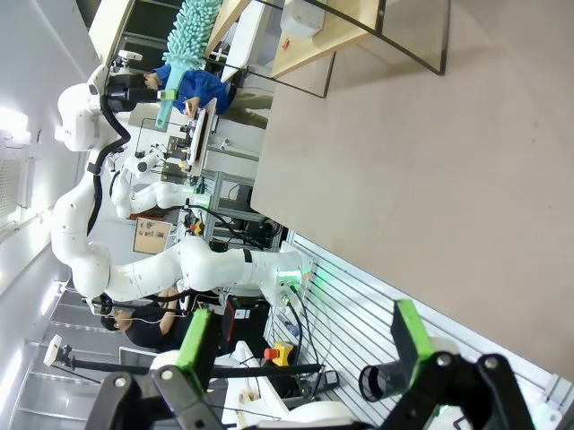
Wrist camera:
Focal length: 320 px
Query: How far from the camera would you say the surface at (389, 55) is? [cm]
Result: 59.4
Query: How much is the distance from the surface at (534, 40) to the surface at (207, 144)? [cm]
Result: 240.8
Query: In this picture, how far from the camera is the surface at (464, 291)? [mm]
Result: 397
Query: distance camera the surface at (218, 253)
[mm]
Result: 968
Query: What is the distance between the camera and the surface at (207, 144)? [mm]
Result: 2469
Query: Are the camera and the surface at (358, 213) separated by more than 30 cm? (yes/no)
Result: Yes
